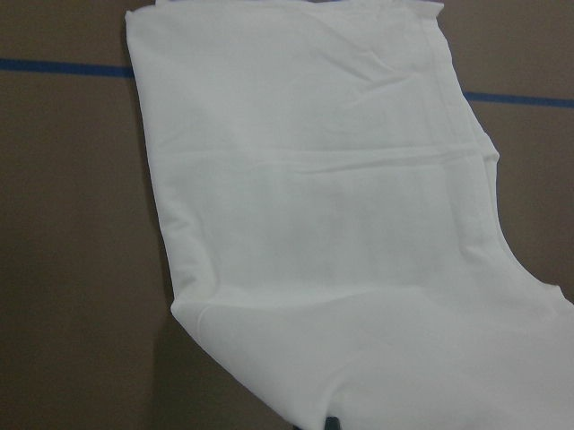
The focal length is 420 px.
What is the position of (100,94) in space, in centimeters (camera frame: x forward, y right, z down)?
(35.6, -15.9, -10.5)

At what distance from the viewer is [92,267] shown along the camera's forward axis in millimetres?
327

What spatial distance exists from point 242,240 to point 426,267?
17.6 cm

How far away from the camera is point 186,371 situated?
0.327m

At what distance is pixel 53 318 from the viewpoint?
1.027ft

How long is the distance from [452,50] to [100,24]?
362 mm

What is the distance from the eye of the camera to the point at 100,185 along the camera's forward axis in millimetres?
341

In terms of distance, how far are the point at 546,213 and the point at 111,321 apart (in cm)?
43.9

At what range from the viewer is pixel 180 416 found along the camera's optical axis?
31.9cm

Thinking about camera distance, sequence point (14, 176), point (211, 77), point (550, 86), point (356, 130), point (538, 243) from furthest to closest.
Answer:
point (550, 86) > point (538, 243) > point (356, 130) > point (211, 77) > point (14, 176)

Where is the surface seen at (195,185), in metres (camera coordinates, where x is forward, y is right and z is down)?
(0.356, -0.079, -0.027)

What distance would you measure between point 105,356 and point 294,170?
0.712 ft

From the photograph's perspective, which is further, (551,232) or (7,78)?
(551,232)

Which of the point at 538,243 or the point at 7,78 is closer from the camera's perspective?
the point at 7,78

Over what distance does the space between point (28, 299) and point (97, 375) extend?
0.077m

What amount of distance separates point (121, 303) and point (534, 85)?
496 mm

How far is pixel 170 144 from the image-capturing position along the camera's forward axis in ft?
1.176

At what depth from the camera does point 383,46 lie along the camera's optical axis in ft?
1.434

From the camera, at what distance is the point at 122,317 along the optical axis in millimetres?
325

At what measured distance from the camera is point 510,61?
48.1 cm

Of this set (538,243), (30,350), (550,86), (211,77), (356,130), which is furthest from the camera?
(550,86)

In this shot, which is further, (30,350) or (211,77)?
(211,77)

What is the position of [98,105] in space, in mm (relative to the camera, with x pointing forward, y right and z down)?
(354, -161, -95)
